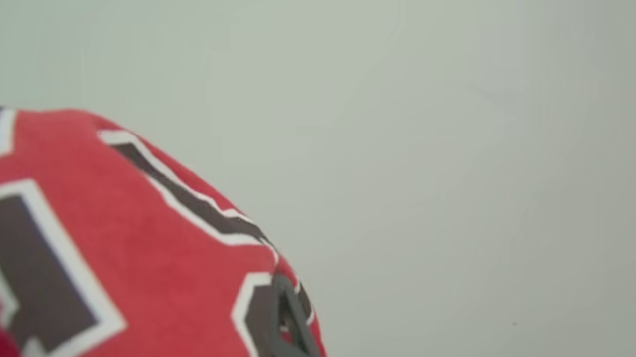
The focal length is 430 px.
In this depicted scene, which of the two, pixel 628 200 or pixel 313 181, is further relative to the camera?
pixel 628 200

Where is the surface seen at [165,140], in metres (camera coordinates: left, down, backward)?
(0.159, -0.040, -0.448)

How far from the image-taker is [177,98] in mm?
450

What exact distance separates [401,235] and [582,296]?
11.54 inches

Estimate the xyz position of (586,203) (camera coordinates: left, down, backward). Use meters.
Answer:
(-0.347, 0.035, -0.596)

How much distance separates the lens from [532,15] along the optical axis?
0.553 metres

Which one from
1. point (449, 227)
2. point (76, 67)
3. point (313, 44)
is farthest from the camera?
point (449, 227)

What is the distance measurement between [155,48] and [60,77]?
3.83 inches

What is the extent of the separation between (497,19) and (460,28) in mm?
46

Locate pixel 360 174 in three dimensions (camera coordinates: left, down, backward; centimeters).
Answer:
(-4.7, -0.3, -51.0)

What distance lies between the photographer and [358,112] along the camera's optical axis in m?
0.504

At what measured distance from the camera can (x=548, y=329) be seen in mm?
601

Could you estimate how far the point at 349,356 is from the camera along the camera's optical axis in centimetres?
52.2

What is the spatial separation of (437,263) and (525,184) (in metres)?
0.147

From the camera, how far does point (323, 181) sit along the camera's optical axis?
49.8cm

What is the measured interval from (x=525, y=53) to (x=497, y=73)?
0.138 ft

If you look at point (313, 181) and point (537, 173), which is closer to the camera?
point (313, 181)

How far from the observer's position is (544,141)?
1.869ft

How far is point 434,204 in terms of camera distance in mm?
538

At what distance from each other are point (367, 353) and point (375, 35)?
0.373 m

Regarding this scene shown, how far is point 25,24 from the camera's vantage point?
40.8 centimetres

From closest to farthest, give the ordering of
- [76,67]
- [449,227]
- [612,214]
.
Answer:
[76,67], [449,227], [612,214]

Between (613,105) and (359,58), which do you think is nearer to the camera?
(359,58)
